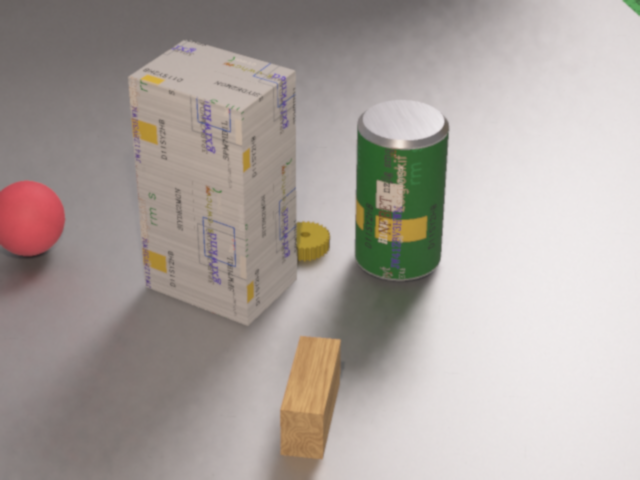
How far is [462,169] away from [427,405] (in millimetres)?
304

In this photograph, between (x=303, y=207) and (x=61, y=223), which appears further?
(x=303, y=207)

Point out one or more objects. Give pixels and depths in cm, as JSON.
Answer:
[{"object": "ball", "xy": [30, 218], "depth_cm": 106.0}, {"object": "can", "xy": [400, 189], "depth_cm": 101.8}]

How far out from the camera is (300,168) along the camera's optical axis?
1202 mm

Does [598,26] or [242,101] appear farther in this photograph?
[598,26]

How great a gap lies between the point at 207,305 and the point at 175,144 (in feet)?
0.43

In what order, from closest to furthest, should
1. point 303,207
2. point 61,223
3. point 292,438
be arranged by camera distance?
point 292,438 → point 61,223 → point 303,207

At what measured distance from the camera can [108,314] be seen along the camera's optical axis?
3.395ft

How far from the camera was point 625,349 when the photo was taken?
3.292ft

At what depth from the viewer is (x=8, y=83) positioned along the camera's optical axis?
132.4 centimetres

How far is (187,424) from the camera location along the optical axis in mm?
938

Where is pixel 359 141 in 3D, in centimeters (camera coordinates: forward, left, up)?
(102.3, -2.8, 7.0)

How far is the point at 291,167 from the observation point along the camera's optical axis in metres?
1.01

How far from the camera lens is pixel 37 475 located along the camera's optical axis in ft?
2.95

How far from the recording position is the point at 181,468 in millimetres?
903

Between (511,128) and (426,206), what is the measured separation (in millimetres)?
254

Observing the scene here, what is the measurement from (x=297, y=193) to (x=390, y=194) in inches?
6.40

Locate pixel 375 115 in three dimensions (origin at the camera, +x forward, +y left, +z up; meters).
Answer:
(1.029, -0.040, 0.089)
